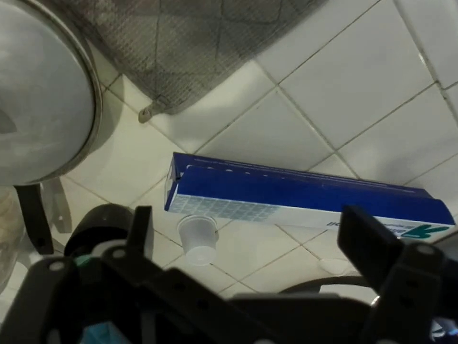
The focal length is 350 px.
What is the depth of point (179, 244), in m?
0.466
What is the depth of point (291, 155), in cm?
38.2
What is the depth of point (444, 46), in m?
0.316
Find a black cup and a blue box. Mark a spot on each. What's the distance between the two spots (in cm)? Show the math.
Black cup: pixel (98, 229), depth: about 37.0 cm
Blue box: pixel (295, 191), depth: about 36.3 cm
Gap across the image: about 20.9 cm
Depth gap = 37.0 - 36.3 = 0.7 cm
Total distance = sqrt(gap across the image^2 + depth gap^2) = sqrt(20.9^2 + 0.7^2) = 20.9 cm
